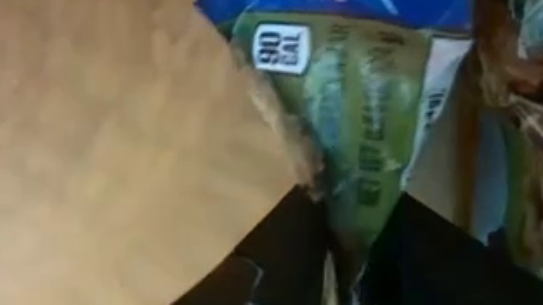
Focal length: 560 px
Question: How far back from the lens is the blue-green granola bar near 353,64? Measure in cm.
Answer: around 7.7 centimeters

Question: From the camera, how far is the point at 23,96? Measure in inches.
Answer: around 4.5 inches

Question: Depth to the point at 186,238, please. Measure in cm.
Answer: around 13.0 centimeters

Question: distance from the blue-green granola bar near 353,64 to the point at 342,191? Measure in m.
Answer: around 0.019 meters

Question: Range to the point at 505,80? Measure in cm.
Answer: around 7.8 centimeters

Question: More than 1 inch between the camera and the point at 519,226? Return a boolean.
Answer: true

